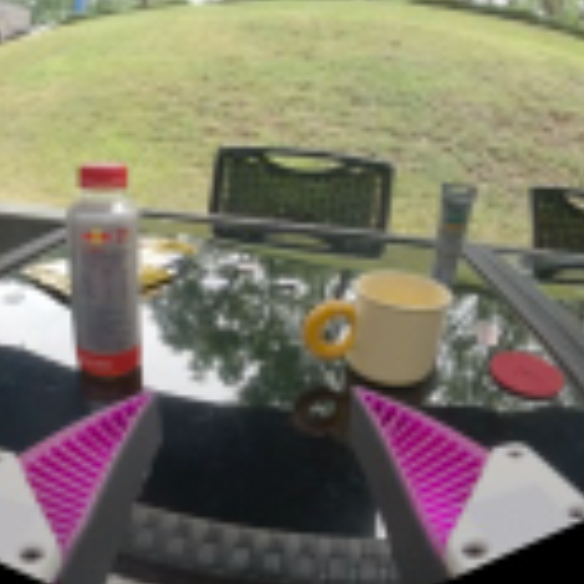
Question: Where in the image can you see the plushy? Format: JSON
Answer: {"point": null}

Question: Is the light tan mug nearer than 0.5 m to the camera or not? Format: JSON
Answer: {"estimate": true}

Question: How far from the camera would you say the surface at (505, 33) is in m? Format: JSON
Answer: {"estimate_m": 4.22}

